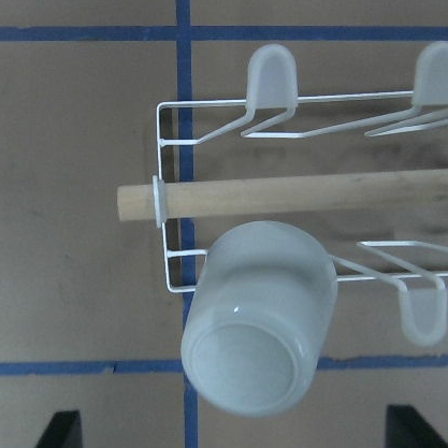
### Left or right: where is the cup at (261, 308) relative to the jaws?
From what I can see, right.

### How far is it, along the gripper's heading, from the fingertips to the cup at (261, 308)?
About 5.5cm.

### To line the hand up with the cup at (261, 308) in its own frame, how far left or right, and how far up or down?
You'd move 1.7cm right and 2.2cm up.

